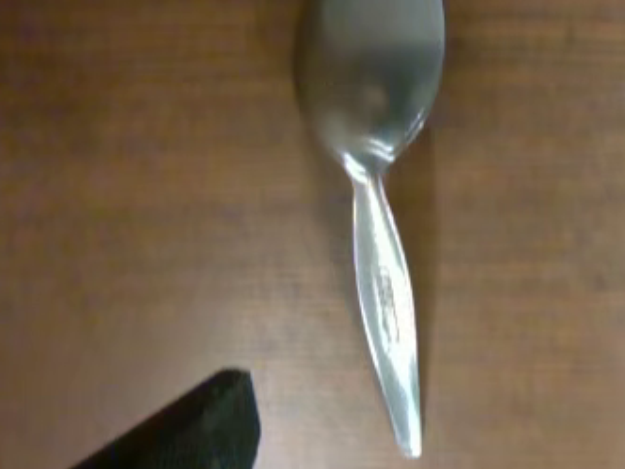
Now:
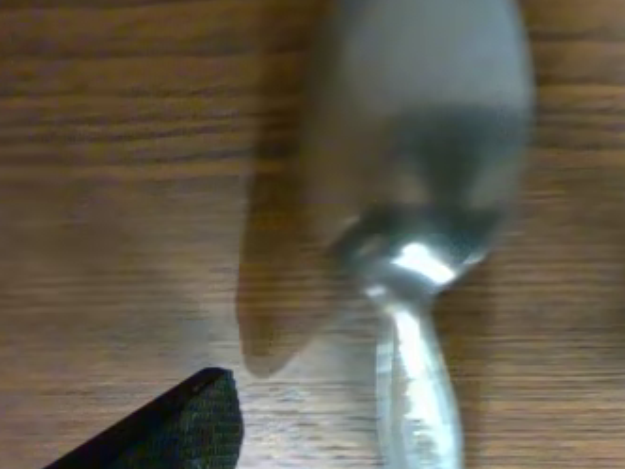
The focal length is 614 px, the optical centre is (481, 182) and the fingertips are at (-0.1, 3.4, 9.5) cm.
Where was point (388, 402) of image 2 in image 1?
[360, 249]
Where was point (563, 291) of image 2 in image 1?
[485, 176]
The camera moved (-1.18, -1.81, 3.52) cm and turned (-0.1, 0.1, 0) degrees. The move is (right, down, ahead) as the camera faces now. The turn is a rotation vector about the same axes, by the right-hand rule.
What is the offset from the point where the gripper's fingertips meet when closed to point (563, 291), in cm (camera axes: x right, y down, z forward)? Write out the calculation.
Match in image 1: (485, 176)
Lens distortion: small
With the camera's turn undone = (485, 176) rotated by (0.1, -0.1, 0) degrees = (484, 175)
Shift in y = 175 - 291 = -116 px
Pixels from centre = 175 - 182 = -7 px
Depth = (focal length · move down - pixels from centre · move ahead) / shift = (614 · (-1.81) - (-7) · 3.52) / (-116) = (-1111.34 - (-24.64)) / (-116) = -1086.7 / (-116) = 9.4 cm
Right of the camera = (x - centre x) · depth / focal length = (563 - 481) · 9.4 / 614 = 1.3 cm
Down from the camera = (y - centre y) · depth / focal length = (291 - 182) · 9.4 / 614 = 1.7 cm
Offset = (right, down, depth) - fingertips = (1.3, 1.7, 9.4) - (-0.1, 3.4, 9.5) = (1.4, -1.7, -0.1) cm
Between the fingers? maybe
